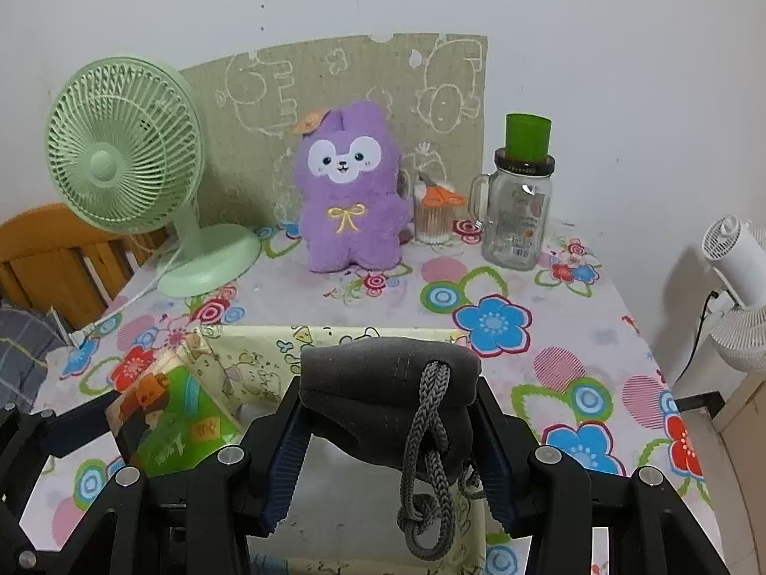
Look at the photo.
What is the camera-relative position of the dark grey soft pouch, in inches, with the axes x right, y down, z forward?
[-0.3, 0.9, 3.5]
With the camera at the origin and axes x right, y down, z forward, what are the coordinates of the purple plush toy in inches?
[-1.6, -3.6, 16.3]
